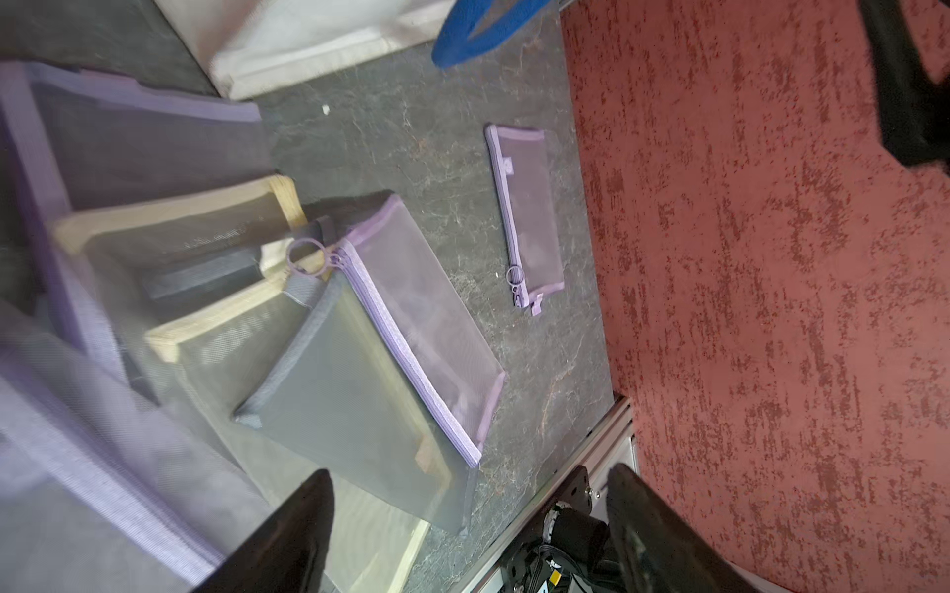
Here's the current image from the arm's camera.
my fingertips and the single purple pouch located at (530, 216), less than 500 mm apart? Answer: yes
